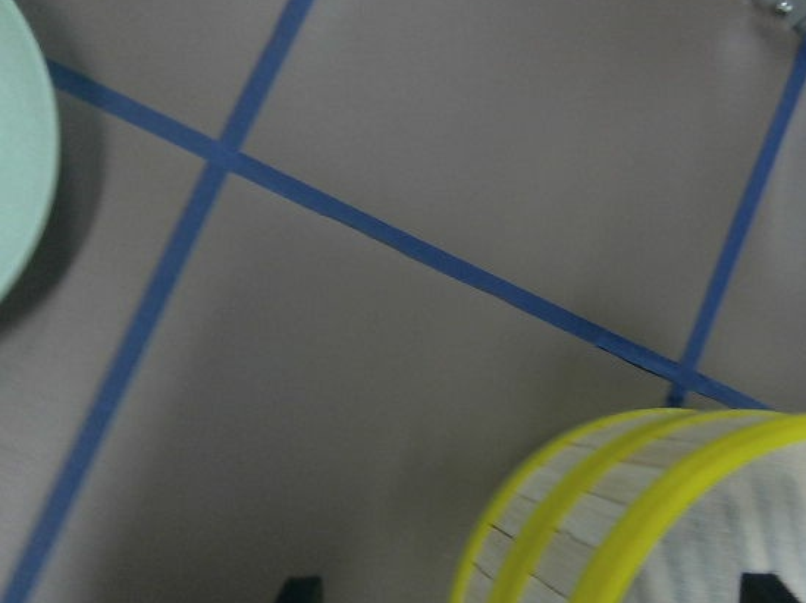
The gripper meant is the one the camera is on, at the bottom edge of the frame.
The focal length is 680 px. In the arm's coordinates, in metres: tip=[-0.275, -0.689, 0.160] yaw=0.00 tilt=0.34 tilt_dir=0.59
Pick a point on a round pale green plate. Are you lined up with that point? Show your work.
Round pale green plate: at (27, 101)
Spot straight below the gripper: (406, 500)
Offset right in the picture ≈ -0.154 m
Offset up in the picture ≈ 0.164 m
Picture right, in the arm's axes = (cos(yaw), sin(yaw)) = (cos(0.00), sin(0.00)) = (1.000, 0.000)
Picture up, in the arm's axes = (-sin(yaw), cos(yaw)) = (0.000, 1.000)
Move = offset right * picture right + offset up * picture up = -0.154 * (1.000, 0.000) + 0.164 * (0.000, 1.000) = (-0.154, 0.164) m
Target = tip + move = (-0.275, -0.689) + (-0.154, 0.164) = (-0.429, -0.525) m
Distance to move = sqrt((-0.154)^2 + 0.164^2) = 0.225 m
Lined up (within 0.02 m)? 0.225 >= 0.02, so no
